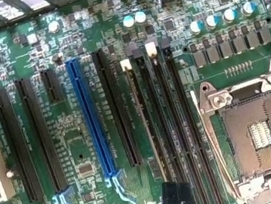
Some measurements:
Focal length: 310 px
please estimate depth for pixel (13, 32)
Give it in millimeters. Answer: approx. 239 mm
The bare processor socket at (262, 136) — depth, in millimeters? Answer: approx. 223 mm
How far does the camera sit from pixel (18, 111), in millimeters? Answer: approx. 239 mm
Camera-to-pixel (108, 110) range, in millimeters? Answer: approx. 233 mm
Estimate the distance between the camera and pixel (176, 135). Give it in millimeters. Answer: approx. 228 mm
Less than 400 mm from the camera: is that where pixel (24, 51) is? Reply YES or NO. Answer: YES
So how far away from us is pixel (246, 116) in this picture, in millimeters? Answer: approx. 223 mm
